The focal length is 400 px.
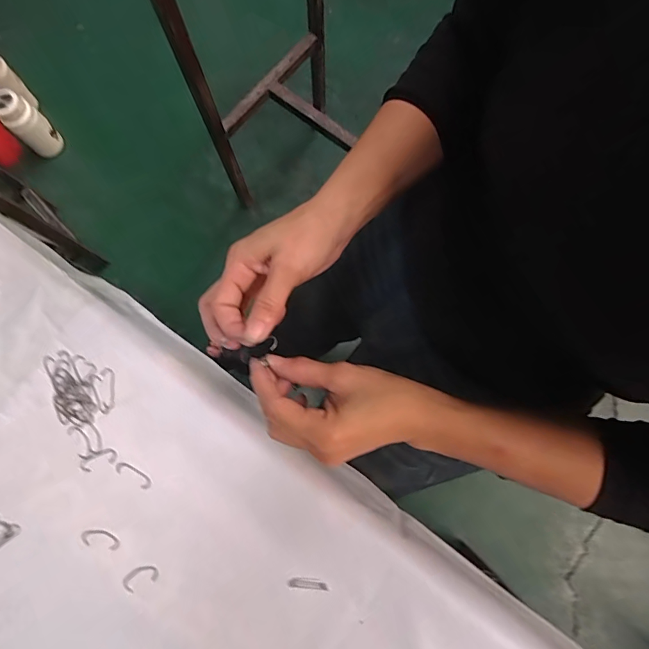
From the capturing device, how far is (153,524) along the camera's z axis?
0.359 meters

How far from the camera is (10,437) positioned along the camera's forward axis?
37.2 centimetres

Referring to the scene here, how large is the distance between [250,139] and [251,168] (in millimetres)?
86

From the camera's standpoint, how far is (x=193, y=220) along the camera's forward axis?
3.985ft

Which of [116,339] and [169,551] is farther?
[116,339]

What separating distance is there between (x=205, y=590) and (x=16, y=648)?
0.544ft

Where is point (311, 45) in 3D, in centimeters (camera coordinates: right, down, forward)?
(-3.5, -71.4, 102.7)

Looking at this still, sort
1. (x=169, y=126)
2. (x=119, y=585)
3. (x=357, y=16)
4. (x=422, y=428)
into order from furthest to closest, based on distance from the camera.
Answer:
1. (x=357, y=16)
2. (x=169, y=126)
3. (x=119, y=585)
4. (x=422, y=428)

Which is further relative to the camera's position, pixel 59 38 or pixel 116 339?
pixel 59 38

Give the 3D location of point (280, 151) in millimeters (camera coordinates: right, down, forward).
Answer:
(-144, -560, 1298)

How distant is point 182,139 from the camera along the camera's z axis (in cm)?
153.5

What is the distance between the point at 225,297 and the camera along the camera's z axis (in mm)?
279

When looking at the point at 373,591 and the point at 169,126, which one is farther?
the point at 169,126

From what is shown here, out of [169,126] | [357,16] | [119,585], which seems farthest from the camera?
[357,16]

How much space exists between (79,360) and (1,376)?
0.247 ft

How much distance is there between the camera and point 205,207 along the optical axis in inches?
49.03

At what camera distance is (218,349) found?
111.0 centimetres

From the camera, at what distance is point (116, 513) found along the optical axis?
360mm

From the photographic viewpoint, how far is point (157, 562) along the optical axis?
13.85 inches

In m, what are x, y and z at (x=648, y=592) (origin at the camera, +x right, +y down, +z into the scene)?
(0.892, 0.738, 1.104)

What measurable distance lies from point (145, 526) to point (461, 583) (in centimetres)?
29.5

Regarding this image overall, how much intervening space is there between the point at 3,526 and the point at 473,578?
44.3 centimetres

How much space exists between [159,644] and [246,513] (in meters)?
0.124
